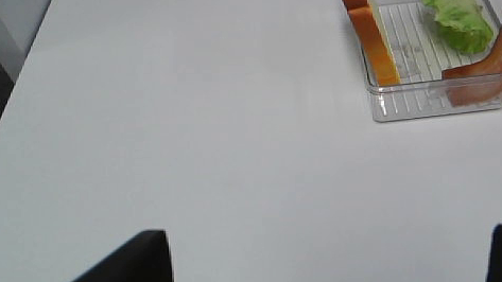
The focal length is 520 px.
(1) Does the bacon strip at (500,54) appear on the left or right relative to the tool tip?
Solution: Right.
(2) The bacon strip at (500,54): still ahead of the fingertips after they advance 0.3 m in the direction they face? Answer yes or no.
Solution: Yes.
